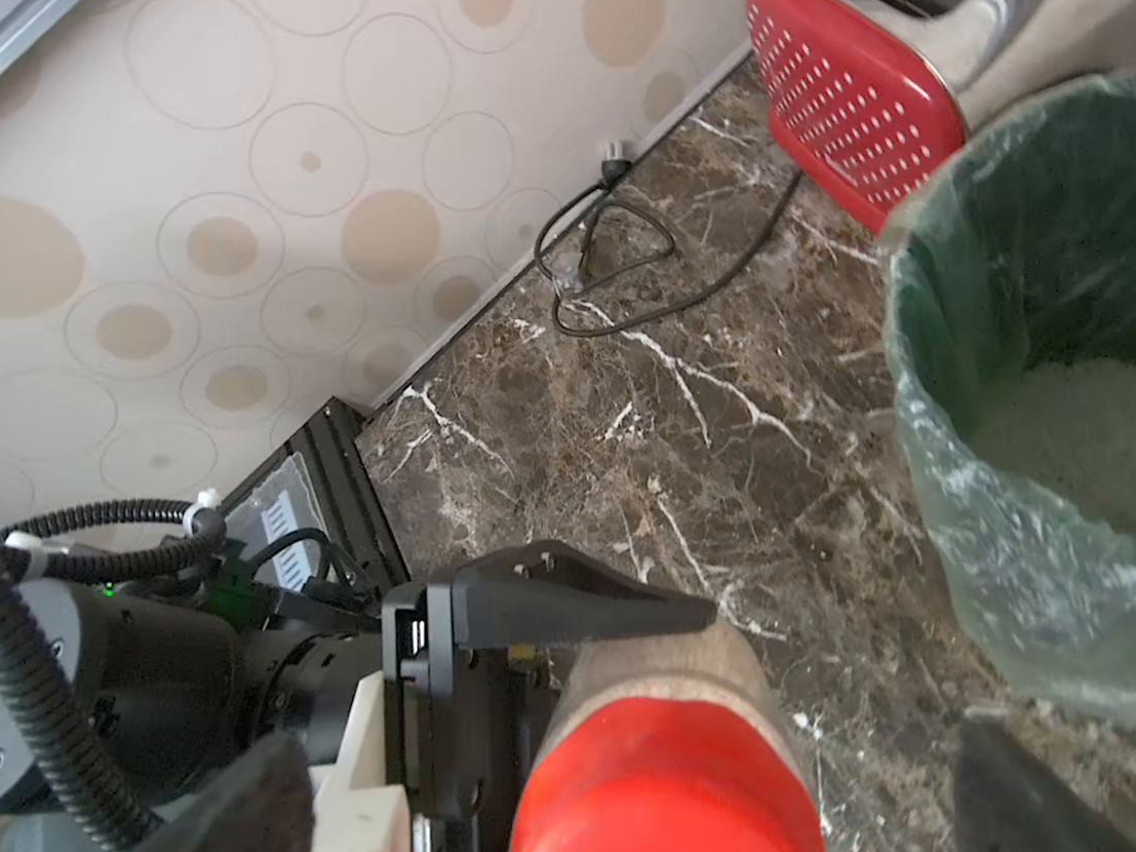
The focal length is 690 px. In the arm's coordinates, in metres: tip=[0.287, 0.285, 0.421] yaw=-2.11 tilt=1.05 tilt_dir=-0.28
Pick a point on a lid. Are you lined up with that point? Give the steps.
Lid: pixel (662, 851)
Where the gripper would land, going straight down: (744, 779)
Offset right in the image ≈ -0.013 m
Offset up in the image ≈ -0.011 m
Image right, in the arm's axes = (cos(yaw), sin(yaw)) = (cos(-2.11), sin(-2.11)) = (-0.513, -0.858)
Image up, in the arm's axes = (-sin(yaw), cos(yaw)) = (0.858, -0.513)
Move = offset right * image right + offset up * image up = -0.013 * (-0.513, -0.858) + (-0.011) * (0.858, -0.513) = (-0.003, 0.017) m
Target = tip + move = (0.287, 0.285) + (-0.003, 0.017) = (0.284, 0.302) m
Length of the move = sqrt((-0.003)^2 + 0.017^2) = 0.017 m
Lined up (within 0.02 m)? 0.017 < 0.02, so yes
